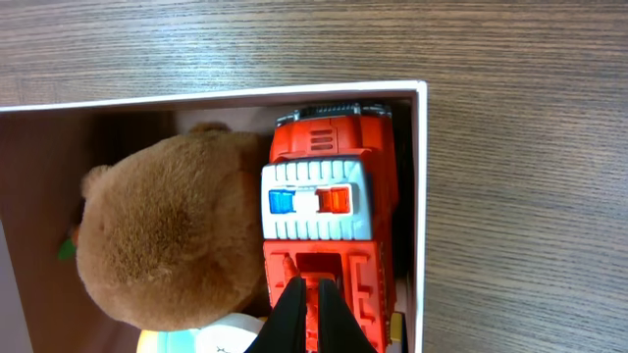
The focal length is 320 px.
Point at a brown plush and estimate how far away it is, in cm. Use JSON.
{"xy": [171, 259], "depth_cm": 12.1}
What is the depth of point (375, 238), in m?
0.109
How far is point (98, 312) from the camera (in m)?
0.191
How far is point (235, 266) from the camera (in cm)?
12.9
